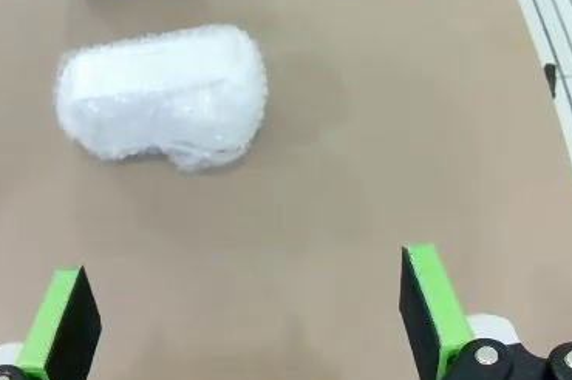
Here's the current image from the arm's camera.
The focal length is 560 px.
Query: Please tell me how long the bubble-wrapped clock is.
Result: Around 15.5 centimeters long.
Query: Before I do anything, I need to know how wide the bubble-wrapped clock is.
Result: Roughly 9.8 centimeters.
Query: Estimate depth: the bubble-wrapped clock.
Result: The depth is 38.9 centimeters.
